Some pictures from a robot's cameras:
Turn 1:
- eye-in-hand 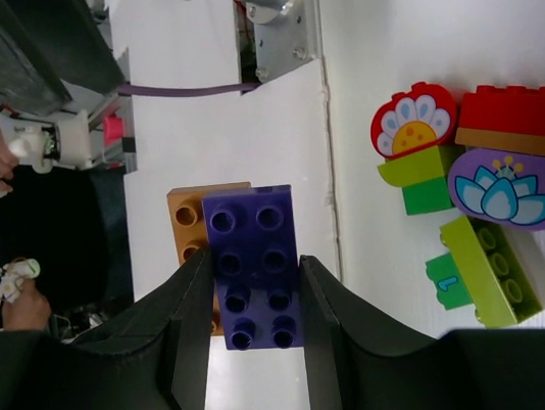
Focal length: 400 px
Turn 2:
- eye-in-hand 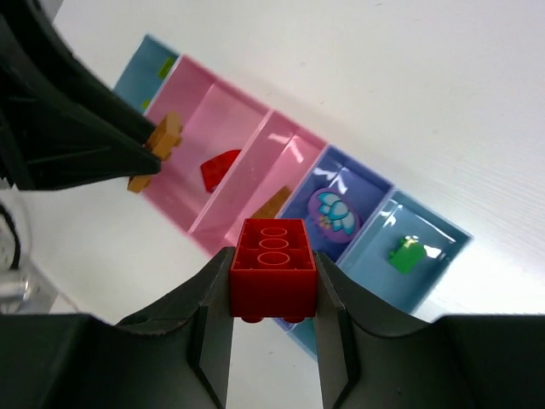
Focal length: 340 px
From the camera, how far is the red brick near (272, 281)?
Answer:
12.0 centimeters.
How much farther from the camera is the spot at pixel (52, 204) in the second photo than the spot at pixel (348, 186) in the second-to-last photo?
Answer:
22.0 centimeters.
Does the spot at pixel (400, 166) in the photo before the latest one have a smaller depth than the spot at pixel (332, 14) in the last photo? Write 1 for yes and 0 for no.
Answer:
1
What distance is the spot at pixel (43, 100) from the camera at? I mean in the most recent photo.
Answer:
18.0 centimeters.
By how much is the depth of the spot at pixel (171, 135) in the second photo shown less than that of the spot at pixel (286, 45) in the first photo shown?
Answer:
14.2 centimeters.
